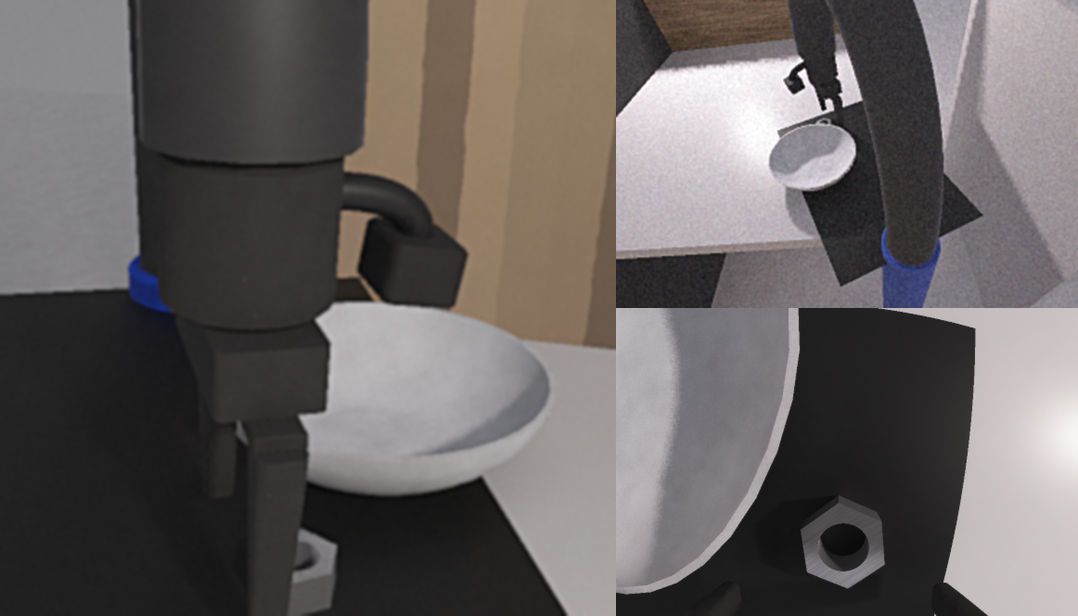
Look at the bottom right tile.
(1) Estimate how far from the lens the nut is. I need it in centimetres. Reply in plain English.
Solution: I'd estimate 12.2 centimeters.
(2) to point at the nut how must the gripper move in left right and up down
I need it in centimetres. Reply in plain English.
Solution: Needs 0.0 centimeters to the right and 1.2 centimeters up to point at the nut.
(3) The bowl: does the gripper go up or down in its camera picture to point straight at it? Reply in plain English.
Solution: Head up to aim at the bowl.
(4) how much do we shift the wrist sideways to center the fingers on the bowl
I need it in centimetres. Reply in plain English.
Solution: Roughly 8.7 centimeters to the left for the bowl.
